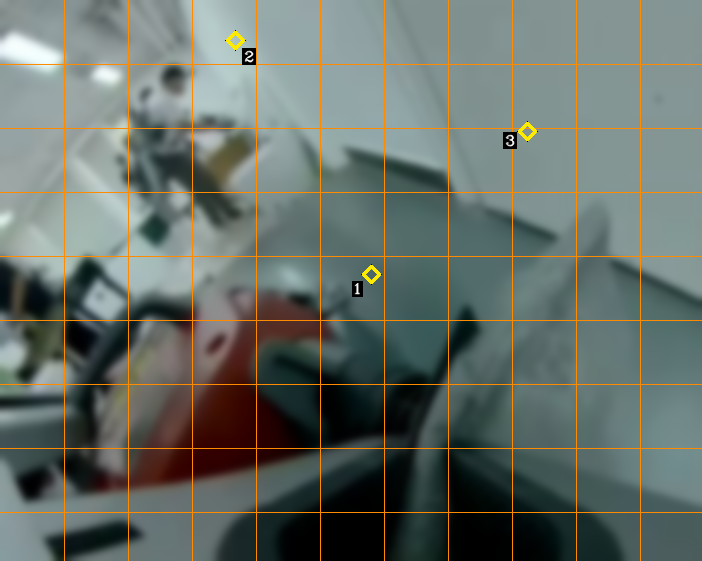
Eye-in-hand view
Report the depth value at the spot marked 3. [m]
0.425 m
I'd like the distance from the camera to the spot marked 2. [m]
1.891 m
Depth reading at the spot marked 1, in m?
0.850 m
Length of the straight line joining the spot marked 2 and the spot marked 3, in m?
2.316 m
